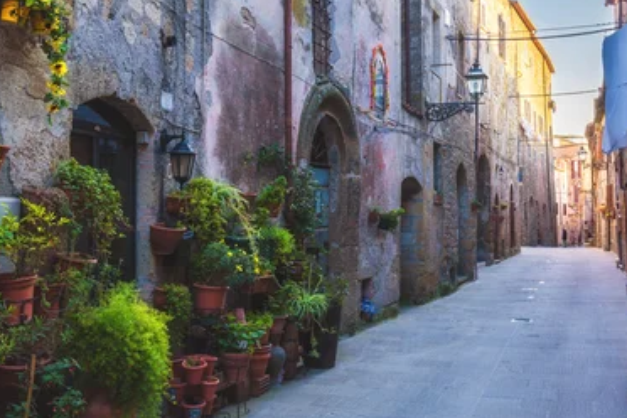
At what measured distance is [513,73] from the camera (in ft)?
98.4

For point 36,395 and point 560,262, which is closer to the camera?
point 36,395

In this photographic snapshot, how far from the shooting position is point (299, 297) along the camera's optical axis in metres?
7.93

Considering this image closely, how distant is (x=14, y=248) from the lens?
13.8 feet

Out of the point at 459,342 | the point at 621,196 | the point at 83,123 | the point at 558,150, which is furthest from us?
the point at 558,150

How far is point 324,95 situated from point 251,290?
351 cm

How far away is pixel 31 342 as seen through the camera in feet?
14.0

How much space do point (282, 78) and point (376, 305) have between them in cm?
490

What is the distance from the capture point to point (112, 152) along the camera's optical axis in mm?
5929

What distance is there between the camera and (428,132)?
1502cm

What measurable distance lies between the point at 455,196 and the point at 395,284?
189 inches

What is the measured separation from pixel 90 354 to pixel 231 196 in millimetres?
2660

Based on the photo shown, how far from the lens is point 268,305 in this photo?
782cm

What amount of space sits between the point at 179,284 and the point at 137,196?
937mm

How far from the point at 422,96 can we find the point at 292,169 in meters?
6.24

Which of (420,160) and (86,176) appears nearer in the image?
(86,176)

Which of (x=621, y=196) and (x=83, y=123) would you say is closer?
(x=83, y=123)

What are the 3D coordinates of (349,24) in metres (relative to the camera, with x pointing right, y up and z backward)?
(0.53, 2.69, -10.90)

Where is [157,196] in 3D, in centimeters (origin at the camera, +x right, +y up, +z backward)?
(-131, 11, -628)

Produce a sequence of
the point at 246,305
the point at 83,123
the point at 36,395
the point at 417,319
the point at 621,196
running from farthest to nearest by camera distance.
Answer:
the point at 621,196 → the point at 417,319 → the point at 246,305 → the point at 83,123 → the point at 36,395

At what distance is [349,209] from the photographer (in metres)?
10.9

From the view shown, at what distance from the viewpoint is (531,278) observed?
63.0 ft

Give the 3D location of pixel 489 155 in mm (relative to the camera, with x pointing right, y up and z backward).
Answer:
(5413, 1631, -22982)
